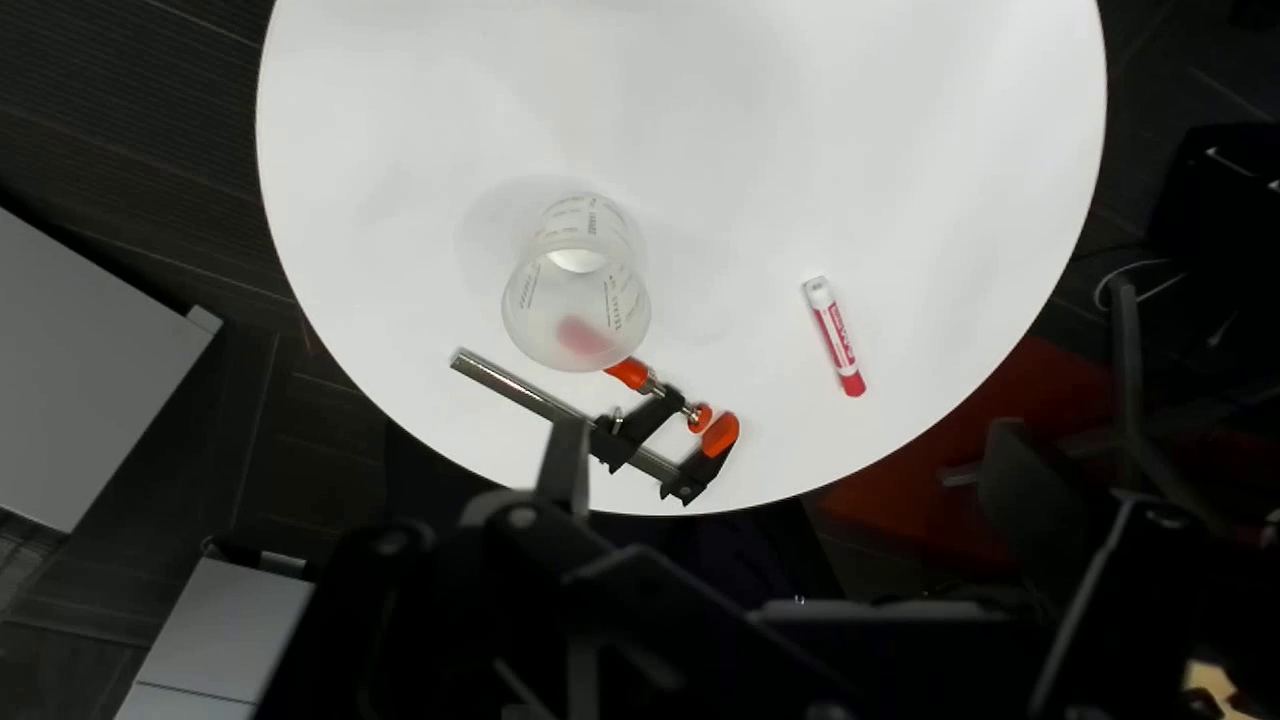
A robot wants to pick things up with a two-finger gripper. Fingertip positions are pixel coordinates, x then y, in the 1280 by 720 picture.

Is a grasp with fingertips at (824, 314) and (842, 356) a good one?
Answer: No

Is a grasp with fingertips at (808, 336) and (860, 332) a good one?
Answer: Yes

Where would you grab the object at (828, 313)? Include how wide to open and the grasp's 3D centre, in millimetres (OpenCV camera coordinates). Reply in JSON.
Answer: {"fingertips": [[812, 344], [856, 325]], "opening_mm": 39, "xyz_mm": [155, -22, 605]}

